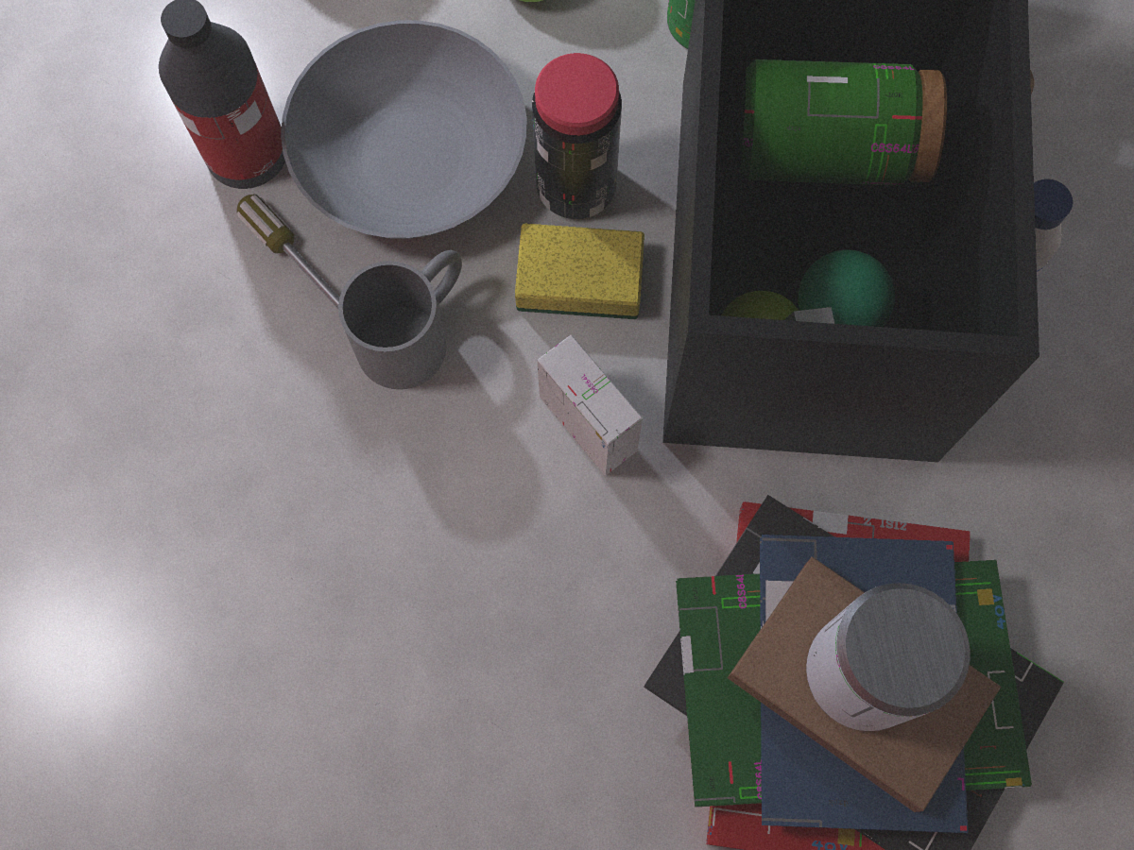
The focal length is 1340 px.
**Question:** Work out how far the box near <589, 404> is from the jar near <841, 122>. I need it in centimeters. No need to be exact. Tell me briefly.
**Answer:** It comes to 24 centimetres.

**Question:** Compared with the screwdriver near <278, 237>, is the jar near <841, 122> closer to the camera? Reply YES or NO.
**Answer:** YES.

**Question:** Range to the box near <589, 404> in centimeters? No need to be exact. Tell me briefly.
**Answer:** 90 centimetres or so.

